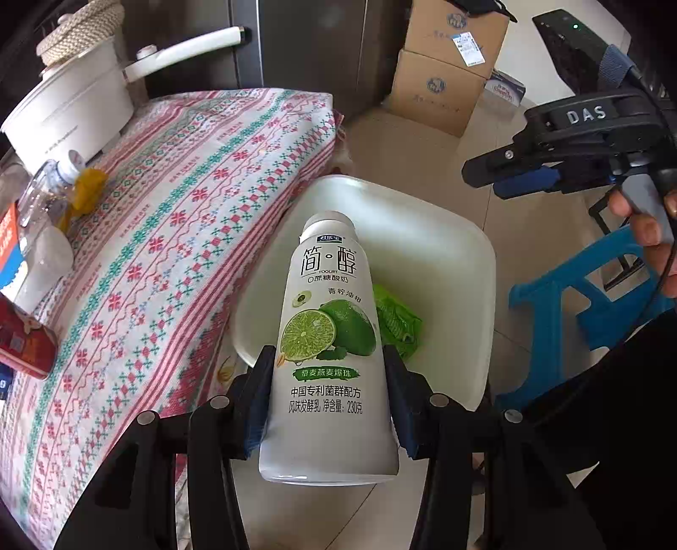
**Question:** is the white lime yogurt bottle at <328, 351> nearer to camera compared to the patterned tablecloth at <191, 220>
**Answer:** yes

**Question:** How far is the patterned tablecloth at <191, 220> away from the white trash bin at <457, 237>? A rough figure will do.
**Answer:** 28 cm

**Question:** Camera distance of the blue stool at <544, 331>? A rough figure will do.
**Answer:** 40 cm

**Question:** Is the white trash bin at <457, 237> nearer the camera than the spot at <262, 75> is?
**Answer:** yes

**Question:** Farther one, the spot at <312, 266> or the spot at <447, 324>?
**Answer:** the spot at <447, 324>

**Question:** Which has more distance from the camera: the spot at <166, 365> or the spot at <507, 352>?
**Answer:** the spot at <507, 352>

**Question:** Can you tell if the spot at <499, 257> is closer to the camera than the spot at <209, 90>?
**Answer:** no

